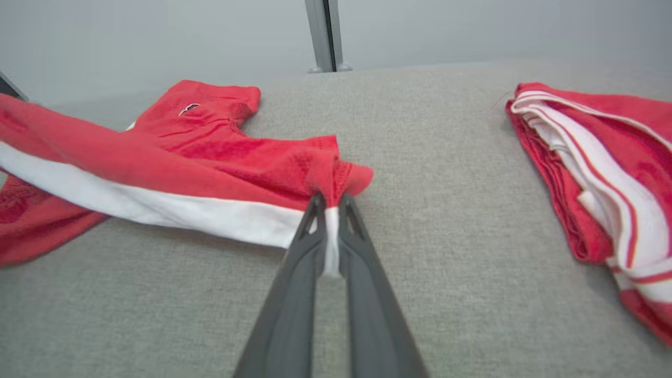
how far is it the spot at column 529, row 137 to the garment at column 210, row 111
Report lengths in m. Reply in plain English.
The distance is about 0.264 meters.
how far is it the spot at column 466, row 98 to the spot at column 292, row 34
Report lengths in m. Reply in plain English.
The distance is about 0.465 meters.
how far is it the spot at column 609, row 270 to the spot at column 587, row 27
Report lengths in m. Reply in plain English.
The distance is about 0.612 meters.
